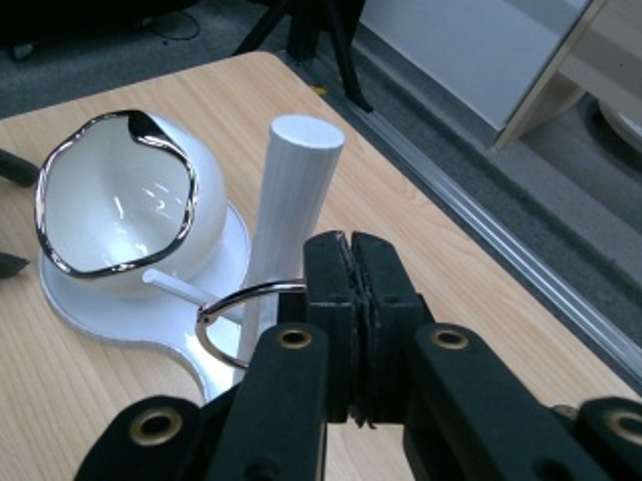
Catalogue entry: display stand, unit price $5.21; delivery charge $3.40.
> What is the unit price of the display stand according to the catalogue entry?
$5.21
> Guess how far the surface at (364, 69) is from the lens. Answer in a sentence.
Its depth is about 1705 millimeters.
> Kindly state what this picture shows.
The picture shows a black gripper holding a metal ring near the peg of a white stand, with a silver-rimmed white vessel on the stand's base.
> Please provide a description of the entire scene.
A black gripper holds a shiny metal ring beside a white stand on a light wood-grain table. The stand has an upright post with a small peg, and a rounded white vessel with a wavy silver rim rests on its base. Grey carpet, a metal floor track and parts of some furniture are visible beyond the table.
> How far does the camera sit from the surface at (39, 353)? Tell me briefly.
Roughly 312 millimeters from the viewpoint.
